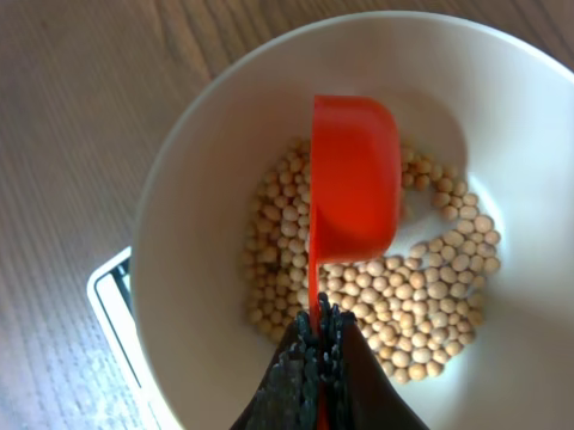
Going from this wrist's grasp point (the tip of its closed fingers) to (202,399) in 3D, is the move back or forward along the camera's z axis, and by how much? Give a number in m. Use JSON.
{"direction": "forward", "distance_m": 0.037}

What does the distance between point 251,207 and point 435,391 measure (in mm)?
115

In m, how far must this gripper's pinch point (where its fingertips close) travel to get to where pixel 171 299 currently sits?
0.07

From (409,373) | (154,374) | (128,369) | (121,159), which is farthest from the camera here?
(121,159)

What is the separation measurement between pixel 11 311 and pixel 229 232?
174mm

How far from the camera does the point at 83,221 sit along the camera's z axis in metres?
0.26

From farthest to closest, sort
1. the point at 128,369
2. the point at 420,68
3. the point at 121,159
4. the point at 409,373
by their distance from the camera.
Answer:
1. the point at 121,159
2. the point at 128,369
3. the point at 409,373
4. the point at 420,68

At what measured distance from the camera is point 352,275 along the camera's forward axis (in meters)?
0.17

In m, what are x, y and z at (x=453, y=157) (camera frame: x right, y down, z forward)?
(0.076, -0.027, 0.172)

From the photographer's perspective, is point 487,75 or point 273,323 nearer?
point 487,75

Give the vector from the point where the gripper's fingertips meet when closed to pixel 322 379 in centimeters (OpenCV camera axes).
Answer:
(0.1, -0.4, -2.4)

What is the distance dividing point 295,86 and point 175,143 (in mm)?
52

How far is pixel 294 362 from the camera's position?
0.08 meters

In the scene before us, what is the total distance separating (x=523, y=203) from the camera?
154mm

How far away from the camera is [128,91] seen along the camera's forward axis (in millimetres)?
267

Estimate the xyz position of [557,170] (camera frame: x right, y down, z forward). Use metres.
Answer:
(0.097, -0.016, 0.132)

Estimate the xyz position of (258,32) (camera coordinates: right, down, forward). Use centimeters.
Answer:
(-1.8, -12.1, 25.7)

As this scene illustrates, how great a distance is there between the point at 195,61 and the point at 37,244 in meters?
0.16

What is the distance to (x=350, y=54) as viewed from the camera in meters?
0.14

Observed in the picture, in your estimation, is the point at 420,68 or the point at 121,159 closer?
the point at 420,68

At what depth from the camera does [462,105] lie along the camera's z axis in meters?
0.15

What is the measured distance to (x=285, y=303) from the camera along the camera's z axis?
18.0cm

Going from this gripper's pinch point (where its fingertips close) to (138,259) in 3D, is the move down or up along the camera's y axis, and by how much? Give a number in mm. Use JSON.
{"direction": "up", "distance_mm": 19}

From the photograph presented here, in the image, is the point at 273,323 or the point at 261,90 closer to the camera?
the point at 261,90

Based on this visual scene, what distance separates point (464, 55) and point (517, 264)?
9.1 centimetres

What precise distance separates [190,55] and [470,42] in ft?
0.62

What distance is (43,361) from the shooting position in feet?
0.80
